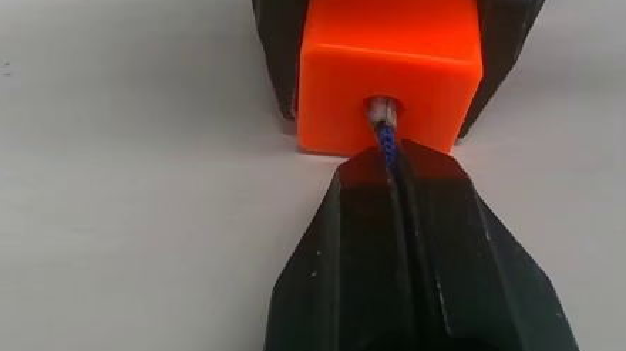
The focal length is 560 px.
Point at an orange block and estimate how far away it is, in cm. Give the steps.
Position in the image: (391, 24)
Endpoints: (304, 42), (480, 59)
Size in the image = sqrt((480 - 304)**2 + (59 - 42)**2) = 177 px
Real size ~ 2.8 cm
Depth = focal length * real size / size in the image = 560 * 2.8 / 177 = 8.9 cm
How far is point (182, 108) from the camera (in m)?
0.11
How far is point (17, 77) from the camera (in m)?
0.12
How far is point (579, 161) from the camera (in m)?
0.11
